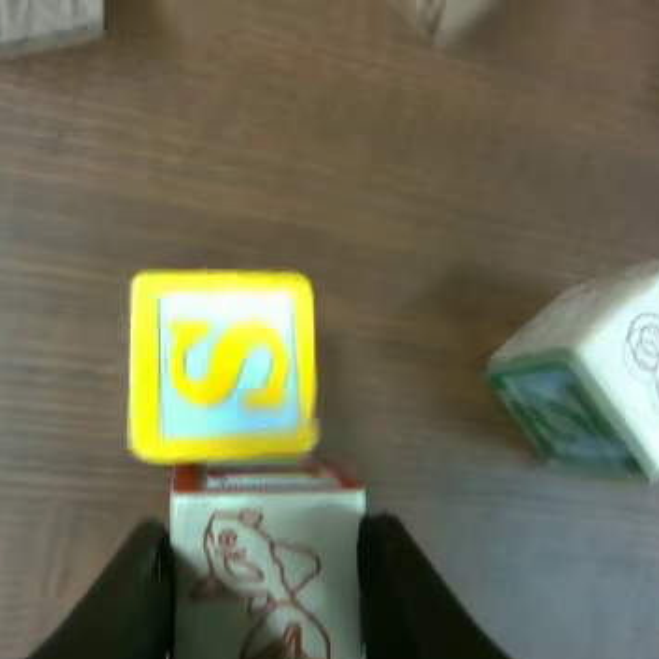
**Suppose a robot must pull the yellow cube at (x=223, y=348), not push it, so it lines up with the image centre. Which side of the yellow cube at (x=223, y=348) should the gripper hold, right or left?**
Right.

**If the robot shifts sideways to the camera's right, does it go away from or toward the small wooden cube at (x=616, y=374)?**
Toward.

